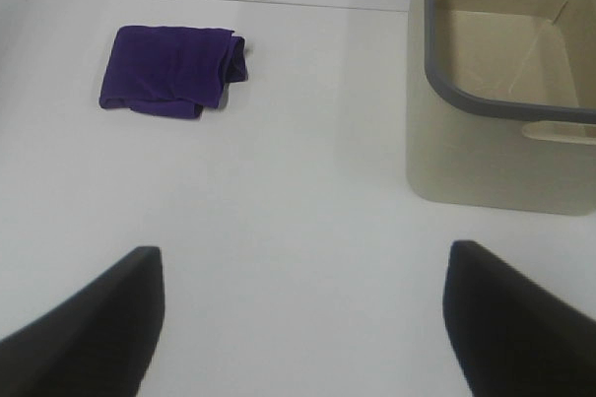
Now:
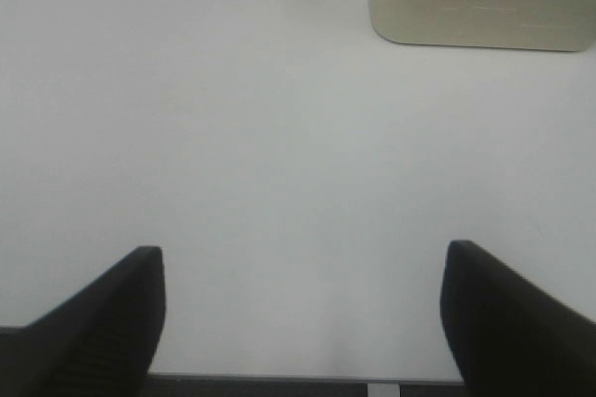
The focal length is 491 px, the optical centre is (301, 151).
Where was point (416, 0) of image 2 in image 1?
[442, 181]
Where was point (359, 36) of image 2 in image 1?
[396, 190]
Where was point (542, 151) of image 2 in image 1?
hidden
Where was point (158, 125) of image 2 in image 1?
[235, 270]
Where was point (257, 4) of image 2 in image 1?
[315, 154]
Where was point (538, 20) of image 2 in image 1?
[546, 197]
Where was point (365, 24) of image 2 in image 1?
[403, 176]
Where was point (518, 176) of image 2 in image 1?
hidden
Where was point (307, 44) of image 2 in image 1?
[353, 196]
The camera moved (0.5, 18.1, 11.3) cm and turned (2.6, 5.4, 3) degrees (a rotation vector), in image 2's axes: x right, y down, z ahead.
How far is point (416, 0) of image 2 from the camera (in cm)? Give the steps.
Match in image 1: (442, 181)
Lens distortion: small
Without the rotation = (442, 181) rotated by (-2.6, -5.4, -3) degrees = (395, 196)
Disparity in y = 196 - 0 = 196 px
Pixels from centre = 196 - 151 = 45 px
Depth = (focal length * move down - pixels from centre * move ahead) / disparity = (491 * 18.1 - 45 * 11.3) / 196 = (8887.1 - 508.5) / 196 = 8378.6 / 196 = 42.7 cm
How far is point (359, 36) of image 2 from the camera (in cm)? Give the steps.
Match in image 1: (396, 190)
Lens distortion: small
Without the rotation = (396, 190) rotated by (-2.6, -5.4, -3) degrees = (351, 208)
Disparity in y = 208 - 36 = 172 px
Pixels from centre = 208 - 151 = 57 px
Depth = (focal length * move down - pixels from centre * move ahead) / disparity = (491 * 18.1 - 57 * 11.3) / 172 = (8887.1 - 644.1) / 172 = 8243 / 172 = 47.9 cm
